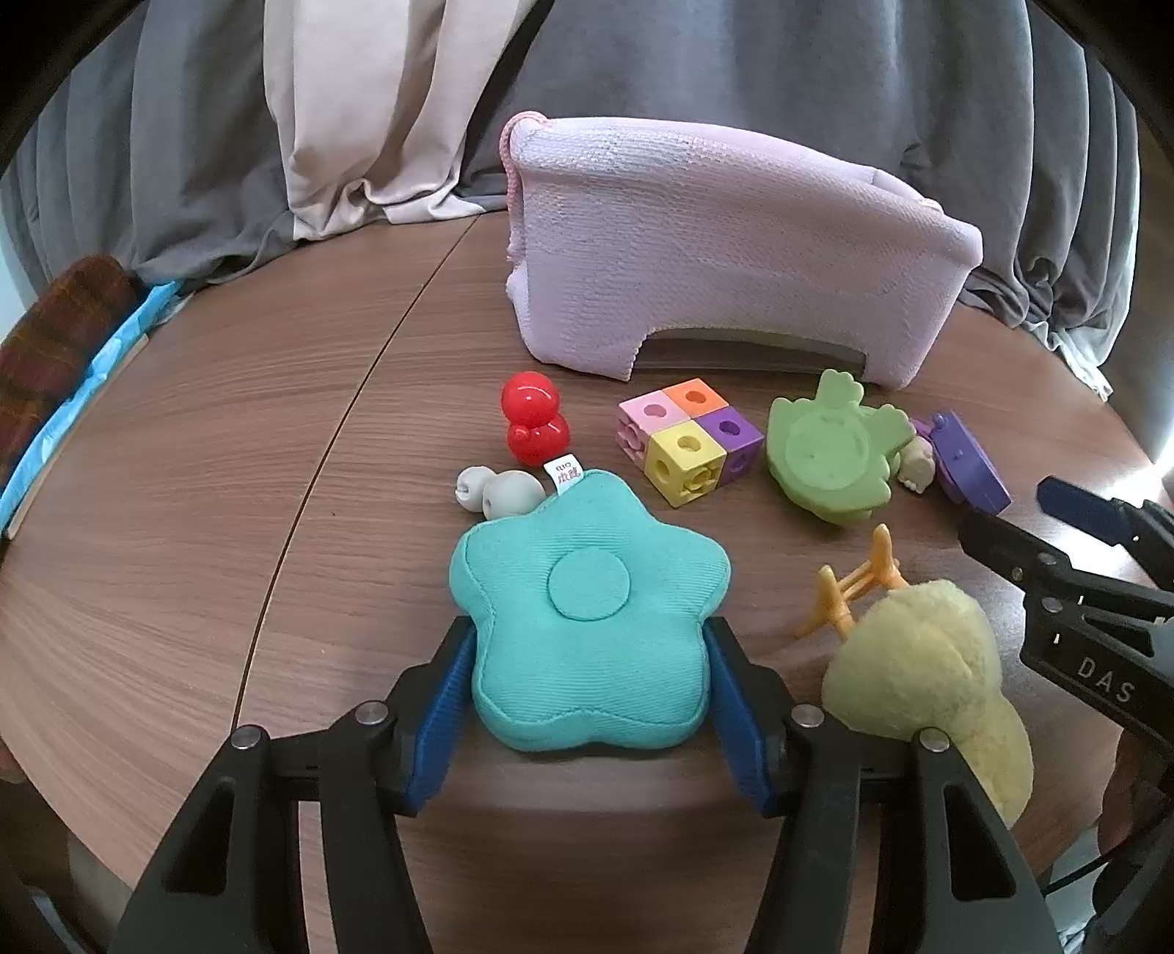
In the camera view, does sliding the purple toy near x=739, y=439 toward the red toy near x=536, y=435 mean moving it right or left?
Left.
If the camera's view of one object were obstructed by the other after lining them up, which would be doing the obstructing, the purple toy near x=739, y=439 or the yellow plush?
The yellow plush.
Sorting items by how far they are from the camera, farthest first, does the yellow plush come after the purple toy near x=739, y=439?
Yes.
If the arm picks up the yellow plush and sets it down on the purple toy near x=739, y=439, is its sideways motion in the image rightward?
No.
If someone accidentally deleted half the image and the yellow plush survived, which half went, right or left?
Left.
